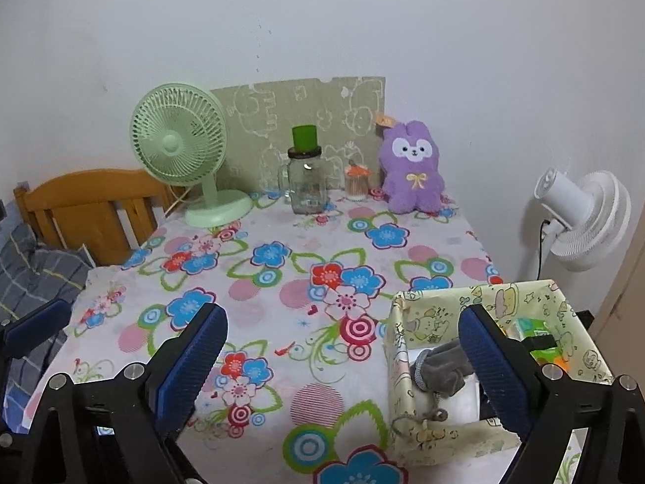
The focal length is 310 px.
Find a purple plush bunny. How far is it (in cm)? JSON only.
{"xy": [412, 166], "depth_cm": 63.4}
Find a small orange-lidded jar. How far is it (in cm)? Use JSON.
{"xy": [357, 183], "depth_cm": 69.6}
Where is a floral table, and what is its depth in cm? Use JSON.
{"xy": [295, 280], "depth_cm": 47.4}
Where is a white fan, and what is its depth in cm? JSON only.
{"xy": [578, 220], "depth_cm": 60.5}
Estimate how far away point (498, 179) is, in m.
0.767
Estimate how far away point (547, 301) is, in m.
0.285
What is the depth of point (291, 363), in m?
0.334
